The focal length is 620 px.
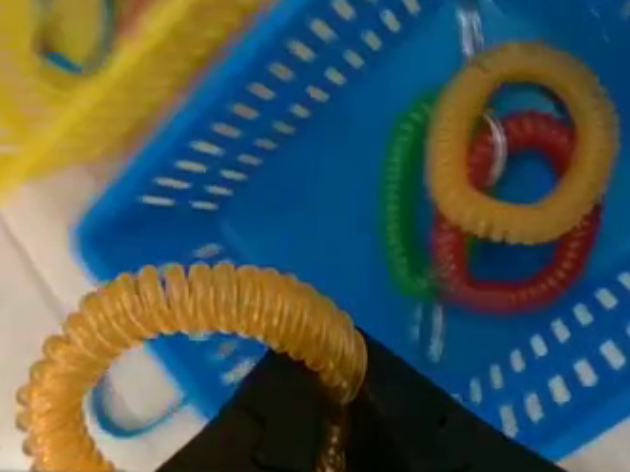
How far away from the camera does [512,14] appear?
0.578 ft

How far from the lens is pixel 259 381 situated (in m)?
0.080

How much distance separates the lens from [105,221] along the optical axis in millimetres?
156

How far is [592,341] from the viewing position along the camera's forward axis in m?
0.153

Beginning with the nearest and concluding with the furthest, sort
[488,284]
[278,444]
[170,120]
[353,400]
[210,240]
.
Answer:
[278,444]
[353,400]
[170,120]
[488,284]
[210,240]

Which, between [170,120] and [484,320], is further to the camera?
[484,320]

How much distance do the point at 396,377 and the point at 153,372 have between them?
15.8 centimetres

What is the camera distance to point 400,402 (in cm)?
7.6

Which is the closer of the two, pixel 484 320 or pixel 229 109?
pixel 229 109

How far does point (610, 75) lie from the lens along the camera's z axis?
0.561 ft

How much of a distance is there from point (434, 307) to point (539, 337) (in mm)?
30

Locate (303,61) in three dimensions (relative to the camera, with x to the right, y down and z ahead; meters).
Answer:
(-0.003, -0.044, 0.157)

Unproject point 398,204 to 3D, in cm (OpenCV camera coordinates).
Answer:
(2.3, -0.9, 17.8)

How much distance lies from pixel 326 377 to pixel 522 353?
0.106m

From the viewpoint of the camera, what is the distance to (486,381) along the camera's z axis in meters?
0.177

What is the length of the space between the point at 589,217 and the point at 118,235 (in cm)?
12.3

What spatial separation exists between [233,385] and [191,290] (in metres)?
0.082

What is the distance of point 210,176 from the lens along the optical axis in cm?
17.7

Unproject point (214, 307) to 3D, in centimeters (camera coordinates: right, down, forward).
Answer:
(-1.4, 1.0, 8.6)

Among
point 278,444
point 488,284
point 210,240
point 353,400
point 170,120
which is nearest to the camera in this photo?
point 278,444

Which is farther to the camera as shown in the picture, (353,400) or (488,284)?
(488,284)

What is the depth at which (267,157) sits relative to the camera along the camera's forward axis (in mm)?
192

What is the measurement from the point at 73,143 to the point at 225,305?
108mm
